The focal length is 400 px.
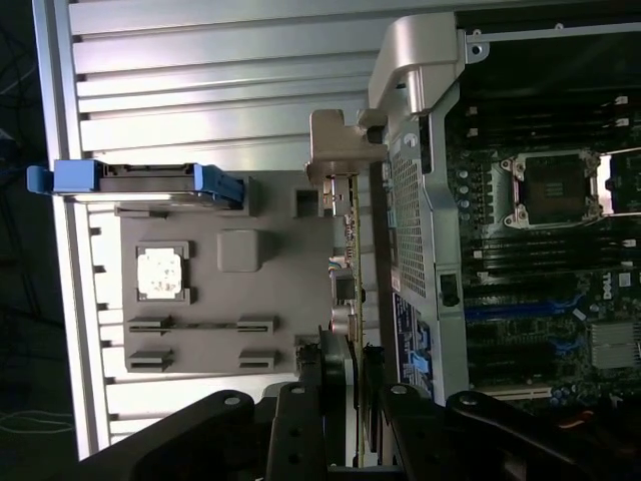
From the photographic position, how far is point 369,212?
1.331ft

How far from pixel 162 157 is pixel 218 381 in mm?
242

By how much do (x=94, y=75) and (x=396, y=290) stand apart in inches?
14.94

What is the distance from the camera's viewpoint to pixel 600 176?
0.375 metres

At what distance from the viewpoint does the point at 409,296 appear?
0.319 m

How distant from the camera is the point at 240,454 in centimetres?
9.9

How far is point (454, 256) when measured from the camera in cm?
24.0

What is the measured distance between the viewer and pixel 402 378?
39.4 centimetres

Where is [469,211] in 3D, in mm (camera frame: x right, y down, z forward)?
(147, -33, 386)

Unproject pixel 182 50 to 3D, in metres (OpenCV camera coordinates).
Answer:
(-0.141, -0.201, 0.403)

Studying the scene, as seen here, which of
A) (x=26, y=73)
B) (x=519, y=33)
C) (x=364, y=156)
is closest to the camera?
(x=364, y=156)

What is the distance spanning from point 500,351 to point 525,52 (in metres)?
0.273

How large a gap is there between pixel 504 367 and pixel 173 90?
43.9cm

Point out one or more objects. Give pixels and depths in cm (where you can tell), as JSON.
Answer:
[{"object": "holder", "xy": [221, 321], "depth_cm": 40.6}, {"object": "board", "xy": [351, 402], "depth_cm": 13.0}, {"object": "gpu", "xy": [351, 252]}]

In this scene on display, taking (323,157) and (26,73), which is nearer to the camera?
(323,157)

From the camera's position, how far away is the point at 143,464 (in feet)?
0.247

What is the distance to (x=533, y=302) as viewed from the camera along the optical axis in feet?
1.272

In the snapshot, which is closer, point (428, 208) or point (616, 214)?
point (428, 208)
